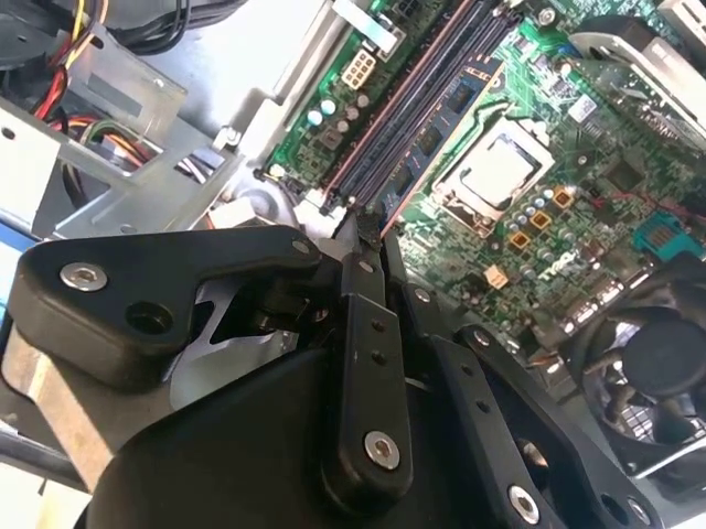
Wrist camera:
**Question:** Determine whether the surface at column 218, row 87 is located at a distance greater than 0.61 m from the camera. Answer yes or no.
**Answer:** no

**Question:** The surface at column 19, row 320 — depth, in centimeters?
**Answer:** 6.6 cm

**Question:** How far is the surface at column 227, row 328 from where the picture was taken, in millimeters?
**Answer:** 102 mm

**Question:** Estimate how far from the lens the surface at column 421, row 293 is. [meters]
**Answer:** 0.128 m

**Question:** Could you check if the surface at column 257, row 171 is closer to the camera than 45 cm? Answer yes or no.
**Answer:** yes

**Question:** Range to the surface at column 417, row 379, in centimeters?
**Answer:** 9.7 cm

